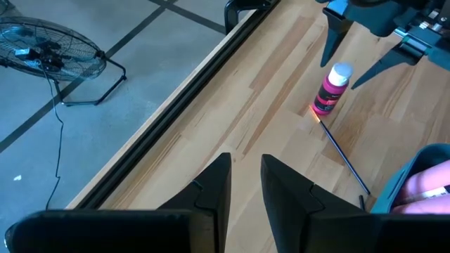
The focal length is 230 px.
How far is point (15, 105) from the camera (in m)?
1.57
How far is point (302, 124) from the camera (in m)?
0.38
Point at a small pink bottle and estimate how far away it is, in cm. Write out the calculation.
Position in the image: (335, 83)
Edge pixels: (322, 82), (341, 94)
Apparent size = √((341 - 322)² + (94 - 82)²) = 22 px
Real size ≈ 3.2 cm
Depth = focal length × real size / apparent size = 230 × 3.2 / 22 = 33.5 cm
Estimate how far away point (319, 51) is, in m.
0.45
